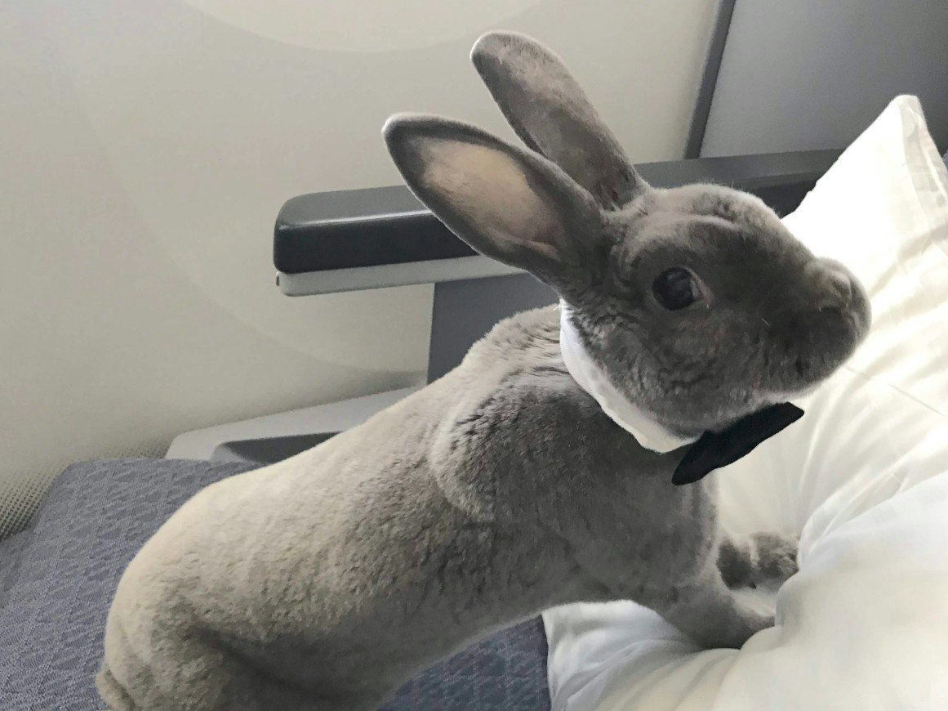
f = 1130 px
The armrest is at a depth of 0.69 meters.
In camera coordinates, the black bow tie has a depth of 0.48 meters.
